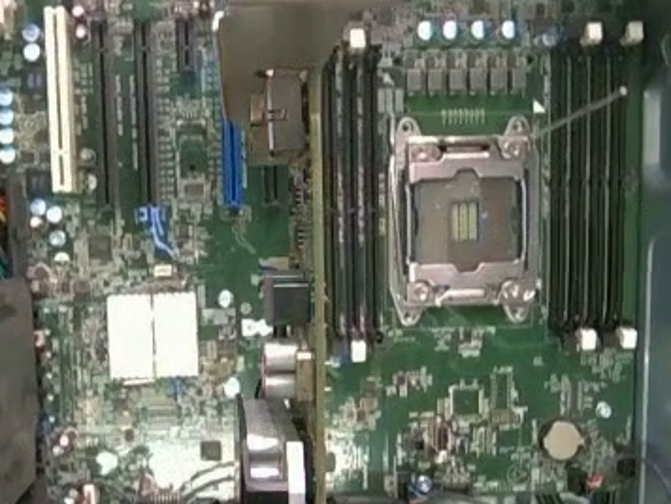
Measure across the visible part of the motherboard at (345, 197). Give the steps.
Actual size ≈ 30.4 cm
Edge pixels: (30, 213), (638, 183)
Size in the image = √((638 - 30)² + (213 - 183)²) = 609 px
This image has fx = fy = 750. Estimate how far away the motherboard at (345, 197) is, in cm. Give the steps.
Depth = focal length × actual size / size in the image = 750 × 30.4 / 609 = 37.4 cm
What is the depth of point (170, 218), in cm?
36.9
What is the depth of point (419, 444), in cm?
37.3
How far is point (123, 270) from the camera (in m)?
0.371
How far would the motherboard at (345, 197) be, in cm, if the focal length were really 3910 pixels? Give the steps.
Depth = focal length × actual size / size in the image = 3910 × 30.4 / 609 = 195.2 cm
